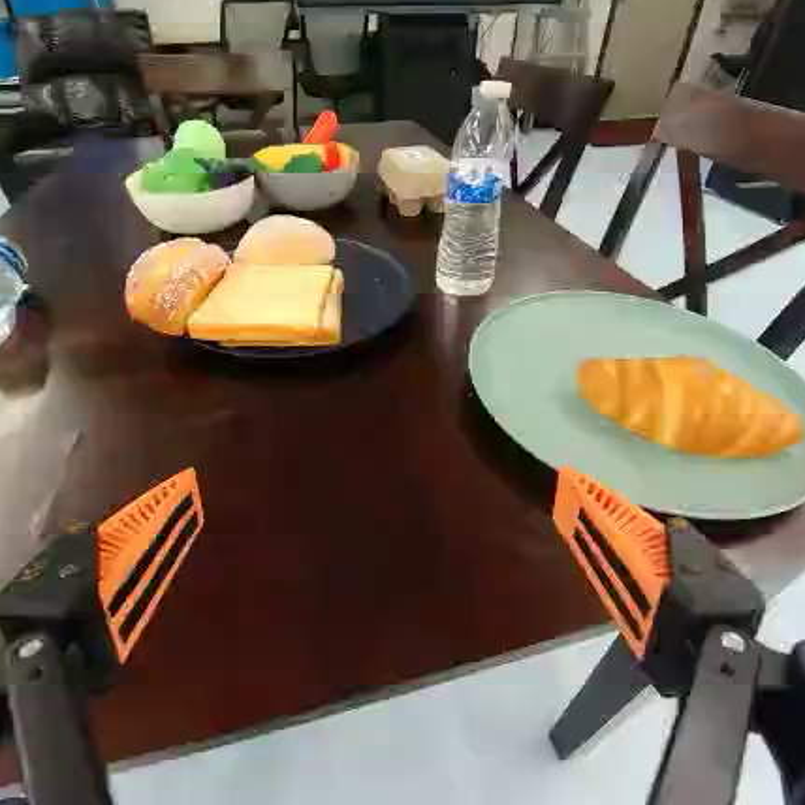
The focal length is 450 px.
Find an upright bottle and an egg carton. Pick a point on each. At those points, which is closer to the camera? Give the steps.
Upright bottle: pixel (471, 213), depth: about 42.2 cm
Egg carton: pixel (412, 179), depth: about 61.7 cm
Depths: 42.2 < 61.7
Closer to the camera: upright bottle
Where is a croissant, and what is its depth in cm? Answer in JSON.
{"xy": [687, 407], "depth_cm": 29.8}
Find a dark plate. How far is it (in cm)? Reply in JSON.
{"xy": [390, 296], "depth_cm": 46.5}
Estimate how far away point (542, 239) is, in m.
0.588
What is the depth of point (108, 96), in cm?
231.5
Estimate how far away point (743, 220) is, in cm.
257.6
